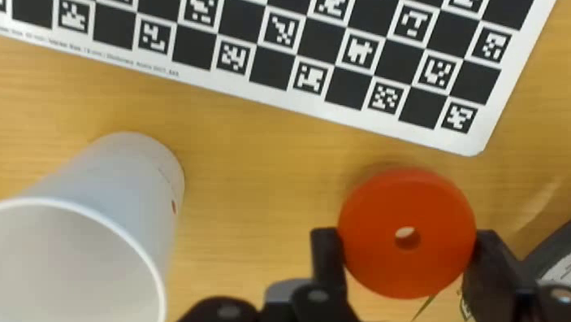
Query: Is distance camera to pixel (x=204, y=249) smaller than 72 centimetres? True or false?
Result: true
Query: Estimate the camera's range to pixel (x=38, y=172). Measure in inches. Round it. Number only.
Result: 14
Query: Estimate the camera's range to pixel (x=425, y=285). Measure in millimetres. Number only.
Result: 161
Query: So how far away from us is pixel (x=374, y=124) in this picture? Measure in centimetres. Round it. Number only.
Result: 31
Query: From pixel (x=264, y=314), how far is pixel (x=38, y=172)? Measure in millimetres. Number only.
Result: 258
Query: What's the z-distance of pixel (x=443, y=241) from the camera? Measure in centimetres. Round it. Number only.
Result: 16
